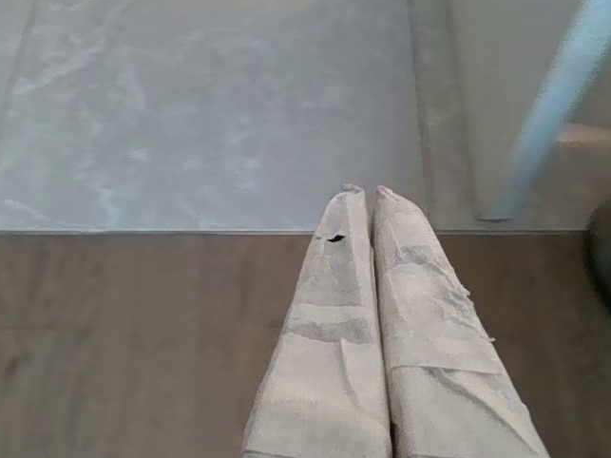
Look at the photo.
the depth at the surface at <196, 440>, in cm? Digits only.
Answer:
69.0
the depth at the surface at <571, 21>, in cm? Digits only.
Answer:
51.7
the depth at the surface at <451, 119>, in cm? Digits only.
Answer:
90.2
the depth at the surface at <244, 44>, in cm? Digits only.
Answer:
97.1
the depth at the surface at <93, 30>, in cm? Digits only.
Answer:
98.3
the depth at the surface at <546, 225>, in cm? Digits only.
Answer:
81.7
